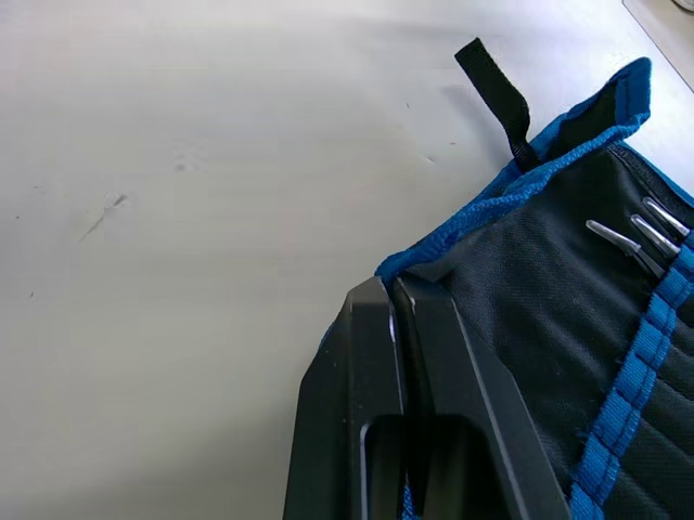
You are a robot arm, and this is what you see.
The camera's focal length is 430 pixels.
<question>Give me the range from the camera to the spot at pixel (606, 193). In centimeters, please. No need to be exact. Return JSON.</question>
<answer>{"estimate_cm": 17}</answer>
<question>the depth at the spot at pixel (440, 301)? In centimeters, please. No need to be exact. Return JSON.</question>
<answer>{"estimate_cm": 7}</answer>
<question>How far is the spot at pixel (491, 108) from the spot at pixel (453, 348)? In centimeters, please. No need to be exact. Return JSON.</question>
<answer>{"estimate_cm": 16}</answer>
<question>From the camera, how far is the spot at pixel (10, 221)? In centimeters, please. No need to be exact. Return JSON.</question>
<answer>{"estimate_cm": 13}</answer>
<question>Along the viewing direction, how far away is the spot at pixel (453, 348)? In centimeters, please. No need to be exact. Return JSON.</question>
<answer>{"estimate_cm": 7}</answer>
